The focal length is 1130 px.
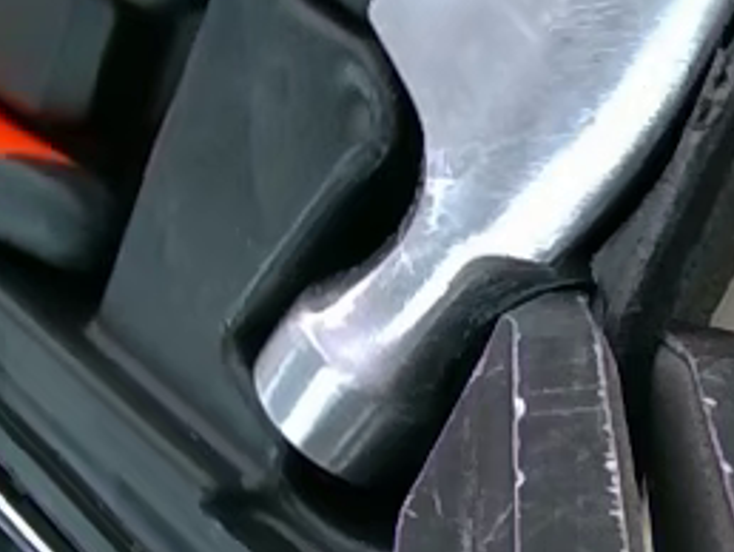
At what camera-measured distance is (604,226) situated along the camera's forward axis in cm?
10.3

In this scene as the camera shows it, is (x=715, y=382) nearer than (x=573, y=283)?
Yes

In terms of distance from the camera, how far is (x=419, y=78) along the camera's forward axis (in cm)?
11.4

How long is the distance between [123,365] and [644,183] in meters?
0.07

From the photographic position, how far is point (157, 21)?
15.2cm

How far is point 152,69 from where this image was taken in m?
0.15

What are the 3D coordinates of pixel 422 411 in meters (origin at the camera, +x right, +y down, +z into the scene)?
(0.006, 0.014, 0.117)

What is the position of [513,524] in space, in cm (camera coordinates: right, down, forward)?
(0.9, 1.5, 6.7)

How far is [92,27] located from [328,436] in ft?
0.21

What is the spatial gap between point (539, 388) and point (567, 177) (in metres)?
0.03

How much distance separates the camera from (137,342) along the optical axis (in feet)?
0.47

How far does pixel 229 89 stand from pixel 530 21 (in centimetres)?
4.1

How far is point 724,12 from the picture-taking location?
0.09m

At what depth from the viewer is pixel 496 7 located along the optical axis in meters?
0.11

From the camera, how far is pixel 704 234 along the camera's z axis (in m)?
0.10

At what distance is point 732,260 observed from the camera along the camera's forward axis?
0.342 feet

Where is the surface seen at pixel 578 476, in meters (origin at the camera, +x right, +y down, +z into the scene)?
(0.013, 0.013, 0.069)

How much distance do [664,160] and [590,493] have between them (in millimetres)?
41

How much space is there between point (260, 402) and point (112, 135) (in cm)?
4.6
